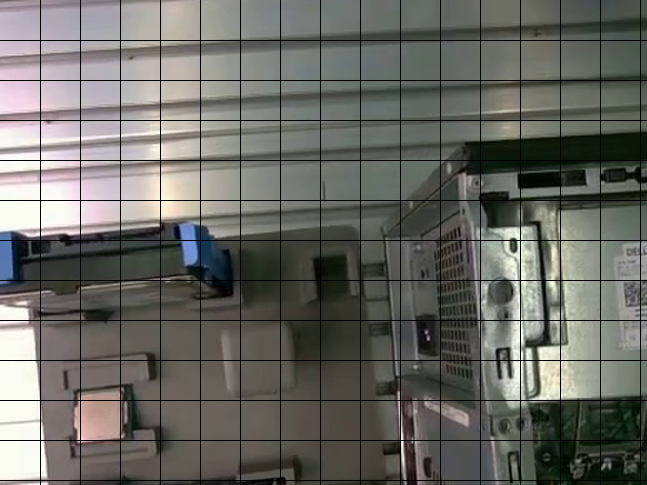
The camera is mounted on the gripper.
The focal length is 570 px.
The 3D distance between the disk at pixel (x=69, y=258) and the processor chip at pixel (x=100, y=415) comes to 164 millimetres.
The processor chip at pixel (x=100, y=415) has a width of 33 millimetres.
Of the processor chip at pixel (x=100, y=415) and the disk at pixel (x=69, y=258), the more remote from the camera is the processor chip.
